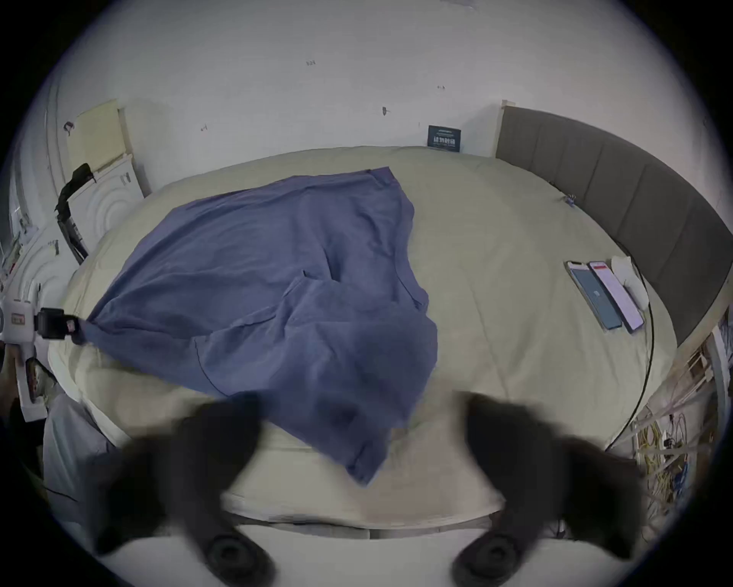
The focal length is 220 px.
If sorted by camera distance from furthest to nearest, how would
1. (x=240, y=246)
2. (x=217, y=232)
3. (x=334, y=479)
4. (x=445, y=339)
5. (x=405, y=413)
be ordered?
(x=217, y=232) > (x=240, y=246) > (x=445, y=339) > (x=405, y=413) > (x=334, y=479)

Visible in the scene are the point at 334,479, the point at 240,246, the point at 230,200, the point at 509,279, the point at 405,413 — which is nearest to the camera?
the point at 334,479

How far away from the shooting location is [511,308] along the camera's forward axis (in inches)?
8.42

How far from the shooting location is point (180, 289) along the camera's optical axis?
8.94 inches

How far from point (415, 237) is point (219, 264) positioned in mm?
288

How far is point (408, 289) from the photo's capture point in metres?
0.229

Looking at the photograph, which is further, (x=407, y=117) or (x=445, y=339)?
(x=407, y=117)

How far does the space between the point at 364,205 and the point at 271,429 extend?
34.1cm

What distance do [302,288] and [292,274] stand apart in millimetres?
21

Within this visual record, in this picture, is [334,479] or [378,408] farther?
[378,408]

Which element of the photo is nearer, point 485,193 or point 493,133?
point 485,193

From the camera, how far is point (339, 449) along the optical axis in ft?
0.488

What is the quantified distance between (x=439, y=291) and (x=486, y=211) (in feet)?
0.818

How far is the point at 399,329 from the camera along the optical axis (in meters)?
0.211

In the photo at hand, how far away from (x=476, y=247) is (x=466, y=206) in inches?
5.16

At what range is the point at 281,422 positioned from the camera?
15.7 centimetres

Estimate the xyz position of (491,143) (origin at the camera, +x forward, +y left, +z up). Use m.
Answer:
(0.846, -0.661, 0.799)

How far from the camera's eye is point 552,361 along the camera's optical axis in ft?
0.541

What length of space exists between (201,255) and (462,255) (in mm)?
398

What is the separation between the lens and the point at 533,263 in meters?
0.261

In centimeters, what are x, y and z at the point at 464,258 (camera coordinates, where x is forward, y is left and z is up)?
(26.8, -12.9, 4.7)

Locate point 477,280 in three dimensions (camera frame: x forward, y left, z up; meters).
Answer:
(0.243, -0.136, 0.017)

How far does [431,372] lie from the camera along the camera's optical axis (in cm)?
18.2
